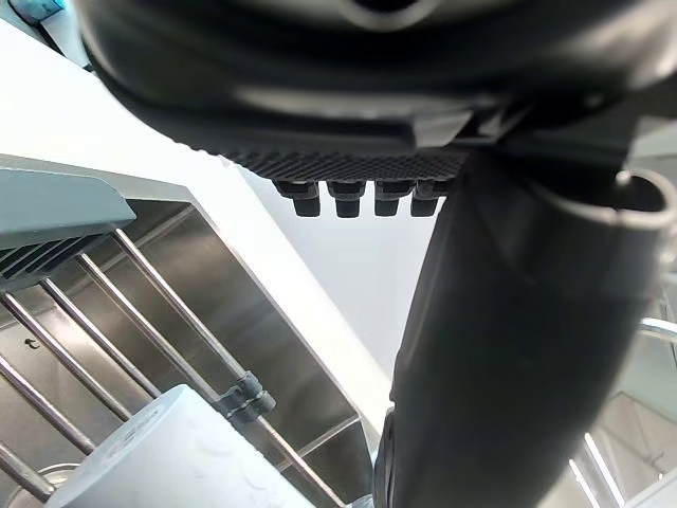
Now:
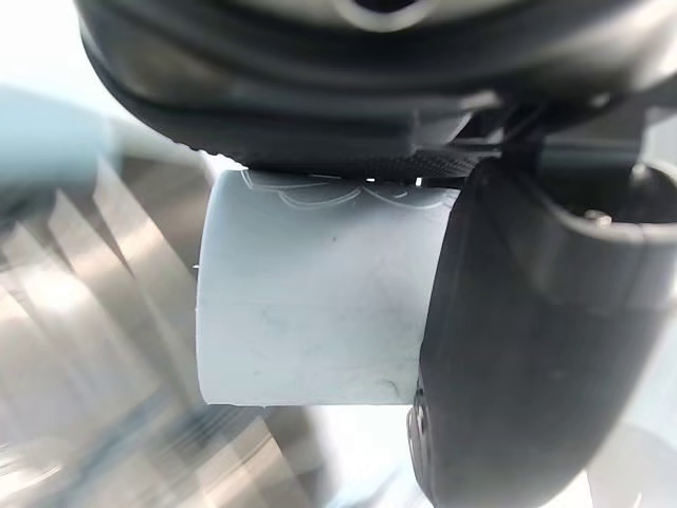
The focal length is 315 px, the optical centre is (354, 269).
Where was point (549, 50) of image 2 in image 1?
on the gripper
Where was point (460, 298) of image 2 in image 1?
moved
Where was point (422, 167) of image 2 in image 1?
on the gripper
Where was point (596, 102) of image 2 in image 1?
on the gripper
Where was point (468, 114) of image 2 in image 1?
on the gripper
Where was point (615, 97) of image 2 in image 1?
on the gripper
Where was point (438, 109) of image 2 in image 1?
on the gripper
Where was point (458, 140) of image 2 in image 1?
on the gripper
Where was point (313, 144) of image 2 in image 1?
on the gripper
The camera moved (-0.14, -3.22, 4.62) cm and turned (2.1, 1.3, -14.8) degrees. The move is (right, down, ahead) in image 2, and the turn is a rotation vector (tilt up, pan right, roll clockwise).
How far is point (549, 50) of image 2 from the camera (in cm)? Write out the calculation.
In image 1: it moves with the camera, so can't triangulate
Depth by eye ≈ 4.0 cm
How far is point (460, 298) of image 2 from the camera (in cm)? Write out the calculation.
In image 1: it moved, so can't triangulate
Depth by eye ≈ 5.7 cm
